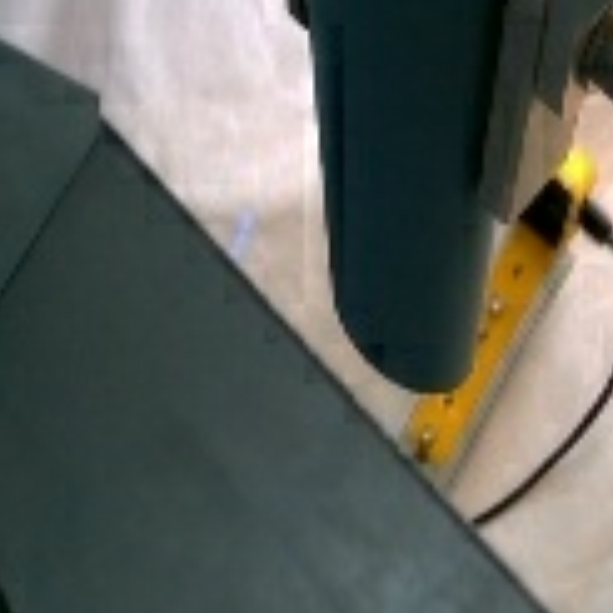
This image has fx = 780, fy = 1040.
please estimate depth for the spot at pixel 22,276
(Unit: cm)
53.2
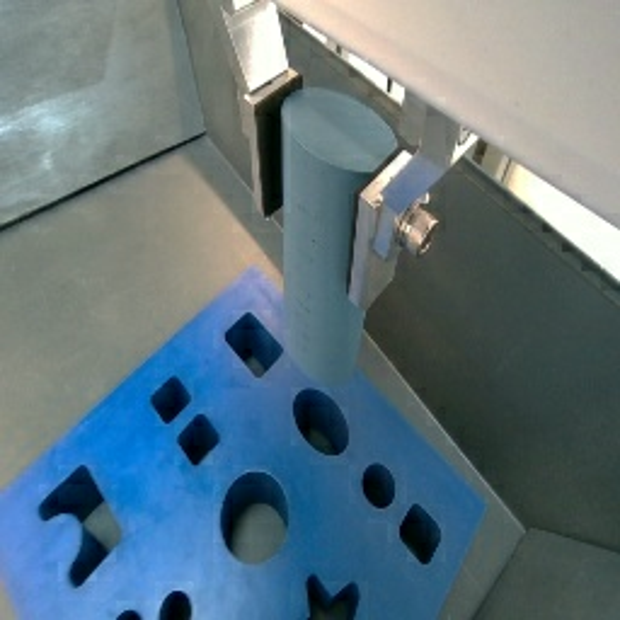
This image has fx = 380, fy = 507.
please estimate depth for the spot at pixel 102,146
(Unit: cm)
45.2
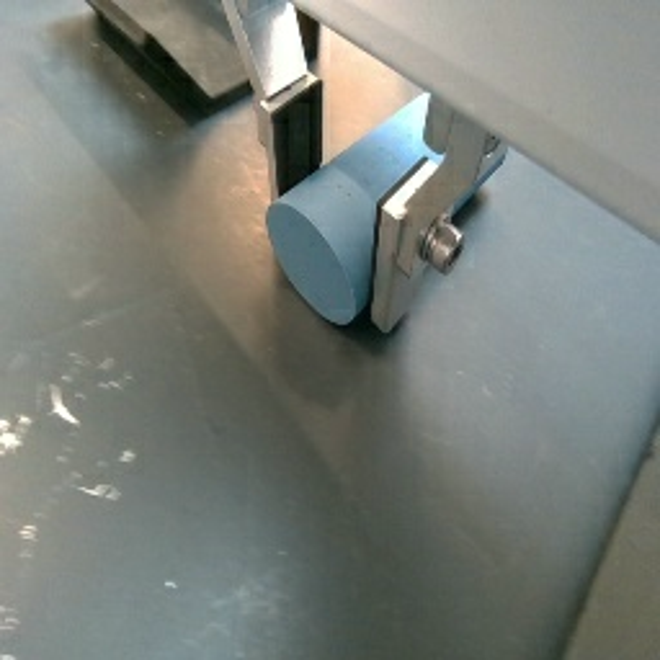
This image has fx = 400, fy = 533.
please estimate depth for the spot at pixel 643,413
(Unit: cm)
13.3
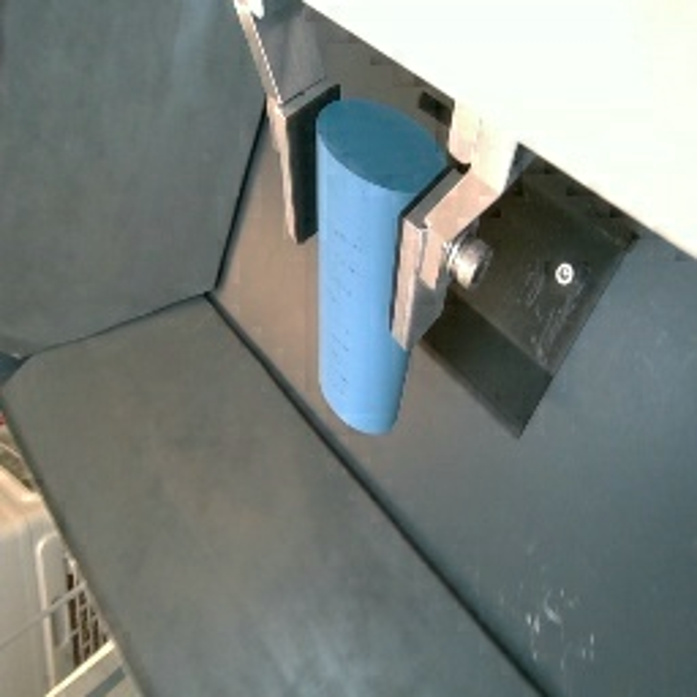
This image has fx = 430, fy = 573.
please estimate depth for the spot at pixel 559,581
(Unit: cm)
29.2
